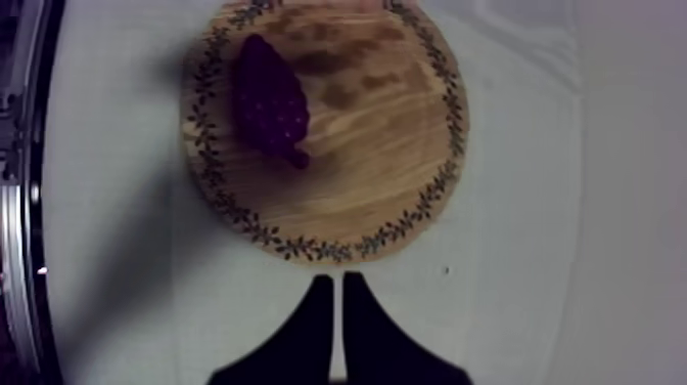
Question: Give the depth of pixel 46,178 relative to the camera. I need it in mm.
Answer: 288 mm.

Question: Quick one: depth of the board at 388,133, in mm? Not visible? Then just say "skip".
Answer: 405 mm.

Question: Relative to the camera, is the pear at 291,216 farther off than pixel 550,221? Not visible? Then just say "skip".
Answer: skip

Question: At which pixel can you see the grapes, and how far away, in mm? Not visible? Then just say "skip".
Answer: 268,96, 317 mm

